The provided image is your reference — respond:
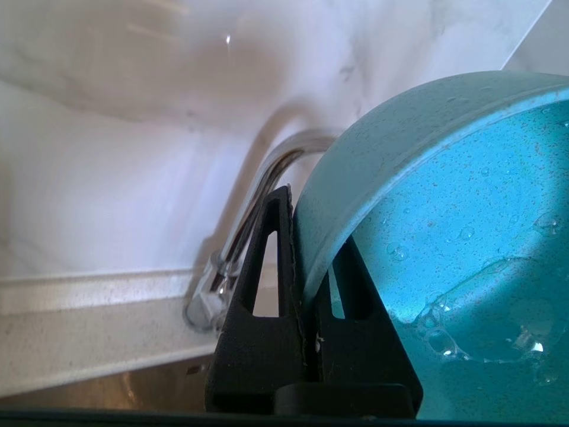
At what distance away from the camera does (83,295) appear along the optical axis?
465 mm

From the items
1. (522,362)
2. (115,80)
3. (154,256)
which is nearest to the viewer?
(522,362)

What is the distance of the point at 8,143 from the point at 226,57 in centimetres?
22.0

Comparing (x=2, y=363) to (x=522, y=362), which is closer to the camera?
(x=522, y=362)

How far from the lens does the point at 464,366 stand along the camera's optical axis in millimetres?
179

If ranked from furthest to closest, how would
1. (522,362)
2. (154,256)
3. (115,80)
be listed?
(154,256), (115,80), (522,362)

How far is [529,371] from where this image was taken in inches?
6.73

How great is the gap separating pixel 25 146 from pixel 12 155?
0.015 meters

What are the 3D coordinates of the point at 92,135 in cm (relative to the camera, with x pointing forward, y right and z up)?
(36.3, -18.9, 7.6)

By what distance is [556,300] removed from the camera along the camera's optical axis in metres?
0.176

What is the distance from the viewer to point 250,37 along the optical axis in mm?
387

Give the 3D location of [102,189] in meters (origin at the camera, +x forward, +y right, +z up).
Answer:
(0.404, -0.198, 0.026)

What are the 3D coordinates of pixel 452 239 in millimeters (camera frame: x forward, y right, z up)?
(179, 75, -12)

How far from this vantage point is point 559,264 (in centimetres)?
17.6

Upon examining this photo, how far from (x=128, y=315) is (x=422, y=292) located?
1.363 feet

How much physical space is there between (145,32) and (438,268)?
0.308 metres

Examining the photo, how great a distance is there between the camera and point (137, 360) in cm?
44.7

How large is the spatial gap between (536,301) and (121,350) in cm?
43.0

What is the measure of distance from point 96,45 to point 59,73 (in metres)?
0.040

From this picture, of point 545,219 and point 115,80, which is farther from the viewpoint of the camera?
point 115,80

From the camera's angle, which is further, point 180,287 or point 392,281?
point 180,287

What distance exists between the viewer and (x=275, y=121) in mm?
468

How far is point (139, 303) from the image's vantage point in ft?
1.674
